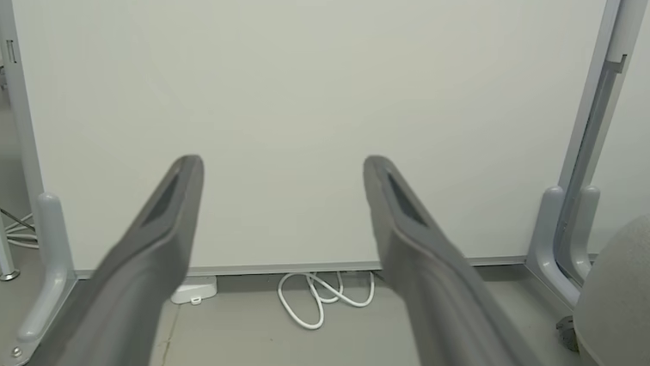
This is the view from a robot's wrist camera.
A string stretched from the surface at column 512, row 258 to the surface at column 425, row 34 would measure 527 mm.
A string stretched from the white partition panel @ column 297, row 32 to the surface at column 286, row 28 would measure 17 mm.
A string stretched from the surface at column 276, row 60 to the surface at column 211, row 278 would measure 472 mm.
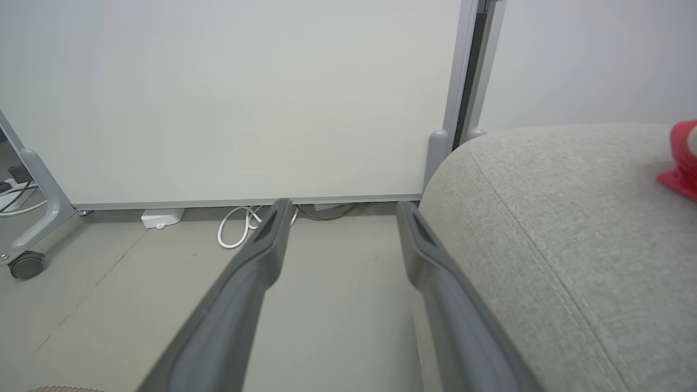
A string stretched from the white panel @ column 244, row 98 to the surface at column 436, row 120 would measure 391 mm.
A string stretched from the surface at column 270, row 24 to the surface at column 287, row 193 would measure 356 mm.
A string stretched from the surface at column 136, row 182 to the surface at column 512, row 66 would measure 864 mm.
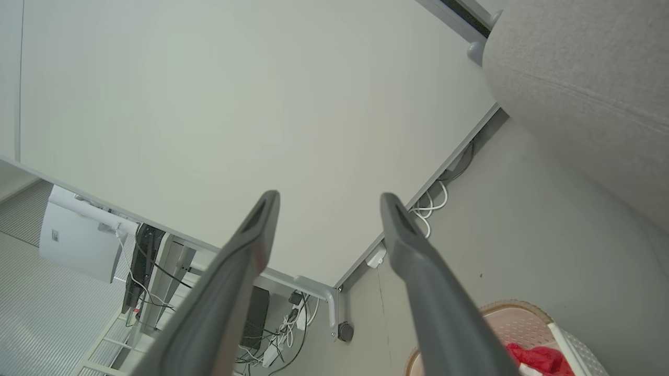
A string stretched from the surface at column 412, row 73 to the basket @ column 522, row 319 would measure 568 mm.
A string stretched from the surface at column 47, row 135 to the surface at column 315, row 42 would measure 830 mm.
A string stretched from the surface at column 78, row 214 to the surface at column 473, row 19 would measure 1580 mm.
